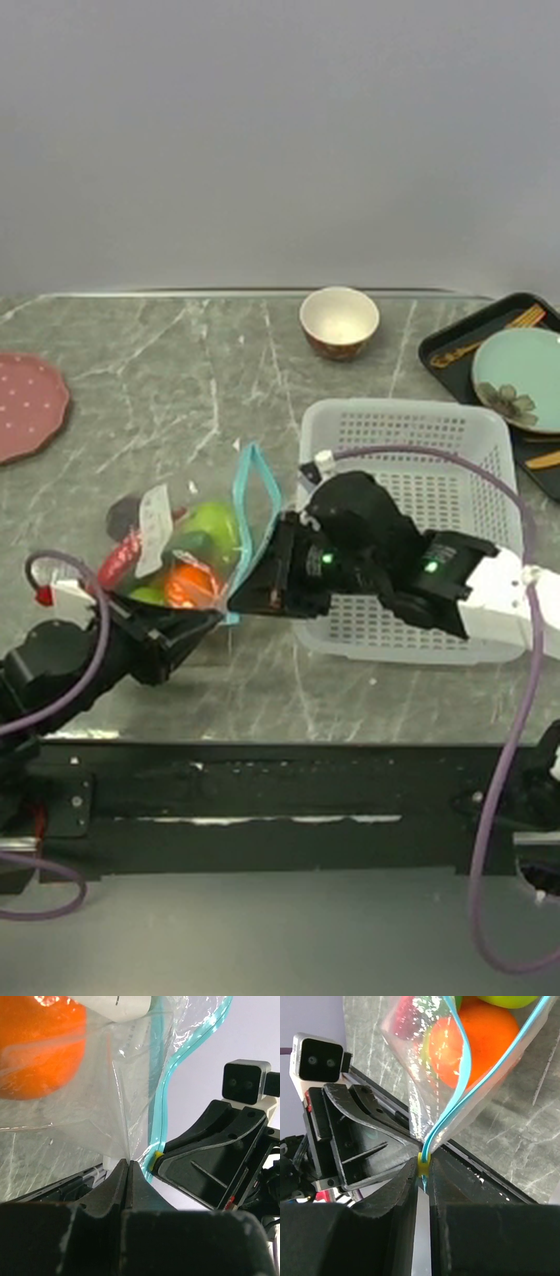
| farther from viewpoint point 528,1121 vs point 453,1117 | point 528,1121 |
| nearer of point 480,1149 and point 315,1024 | point 480,1149 |
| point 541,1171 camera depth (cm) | 25 |
